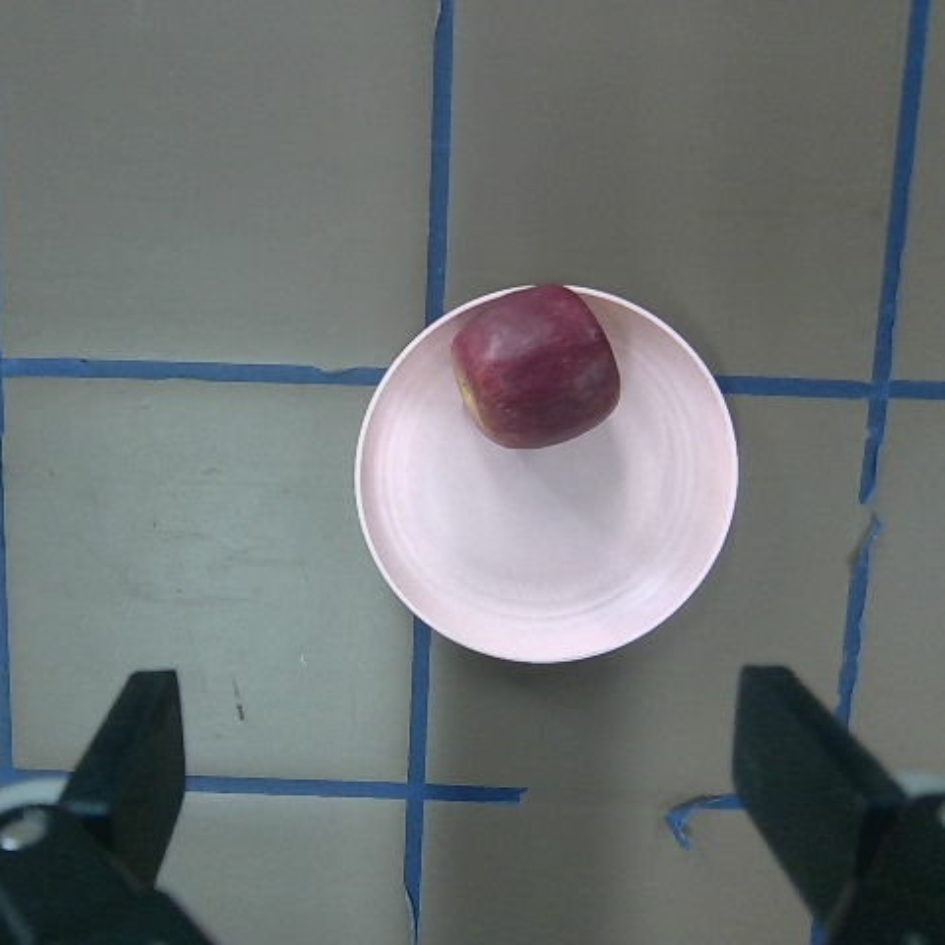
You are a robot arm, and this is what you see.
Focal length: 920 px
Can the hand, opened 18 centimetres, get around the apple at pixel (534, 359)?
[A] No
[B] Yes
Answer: [B]
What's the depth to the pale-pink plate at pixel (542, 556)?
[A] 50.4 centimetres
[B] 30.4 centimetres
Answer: [A]
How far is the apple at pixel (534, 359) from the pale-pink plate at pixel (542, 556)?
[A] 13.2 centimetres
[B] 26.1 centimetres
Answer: [A]
